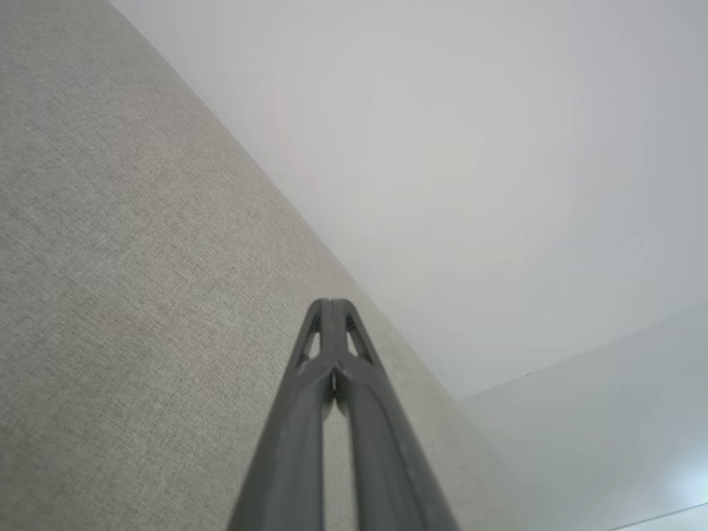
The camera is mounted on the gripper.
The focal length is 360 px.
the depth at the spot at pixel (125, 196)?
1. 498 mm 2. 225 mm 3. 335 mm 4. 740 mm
2.
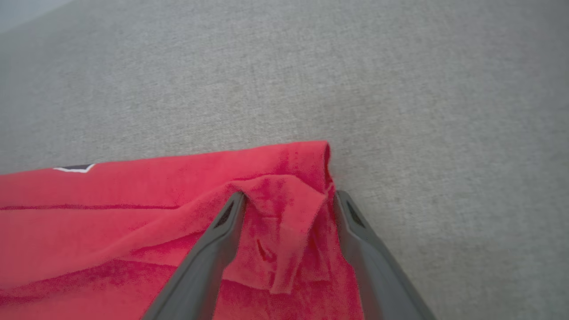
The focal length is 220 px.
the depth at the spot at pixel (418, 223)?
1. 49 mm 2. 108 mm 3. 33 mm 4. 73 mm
2.
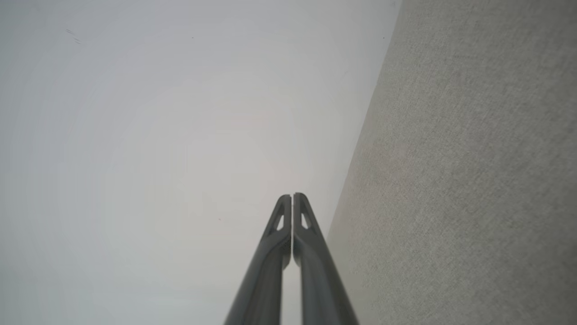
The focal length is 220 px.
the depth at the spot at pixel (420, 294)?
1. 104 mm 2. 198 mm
2.
